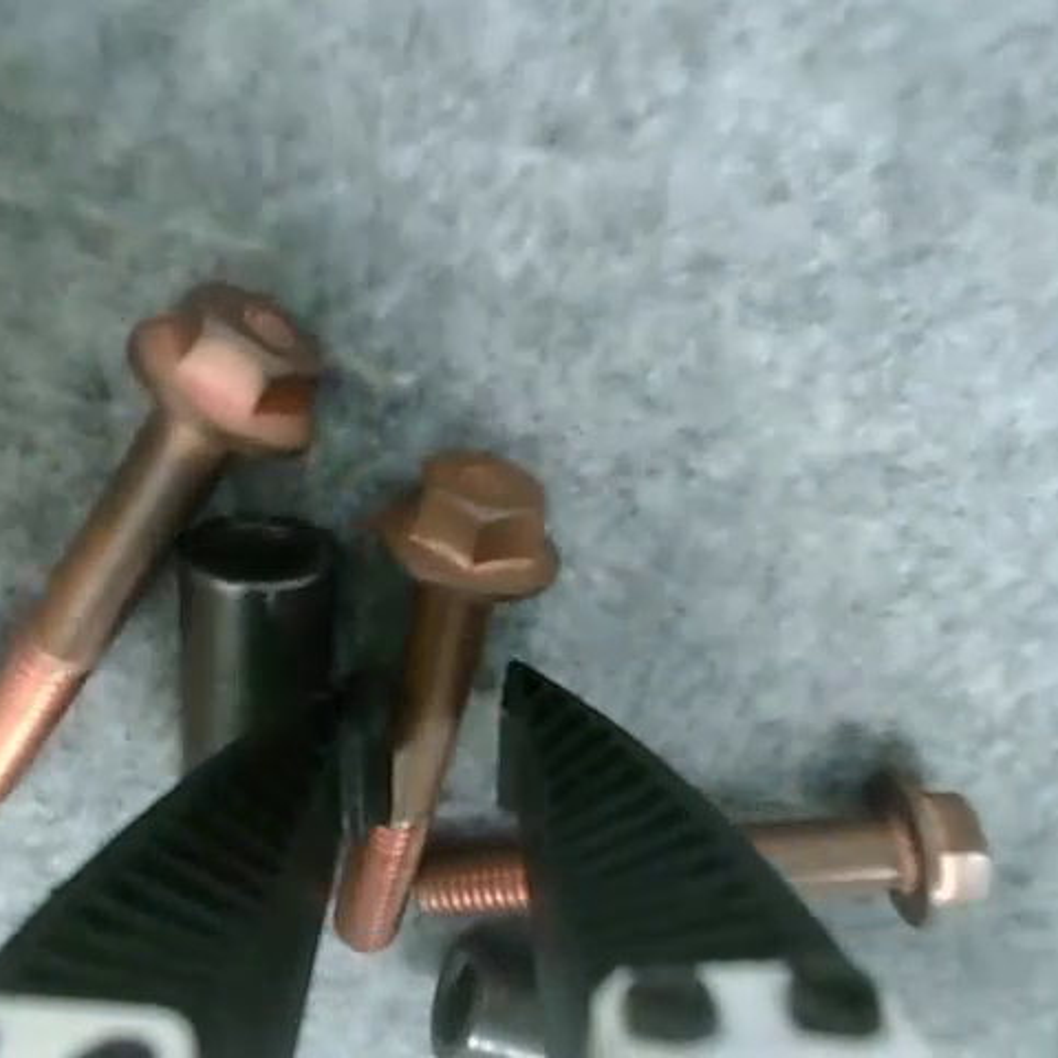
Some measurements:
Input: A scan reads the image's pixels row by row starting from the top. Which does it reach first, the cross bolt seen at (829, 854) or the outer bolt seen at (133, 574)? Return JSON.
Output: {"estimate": "the outer bolt"}
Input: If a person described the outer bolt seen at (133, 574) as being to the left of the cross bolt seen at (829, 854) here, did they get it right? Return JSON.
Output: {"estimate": "yes"}
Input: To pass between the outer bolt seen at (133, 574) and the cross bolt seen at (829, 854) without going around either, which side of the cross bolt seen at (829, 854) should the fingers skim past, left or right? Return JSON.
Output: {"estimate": "left"}
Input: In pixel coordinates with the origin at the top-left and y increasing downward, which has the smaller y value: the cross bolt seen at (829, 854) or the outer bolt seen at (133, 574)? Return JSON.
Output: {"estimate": "the outer bolt"}
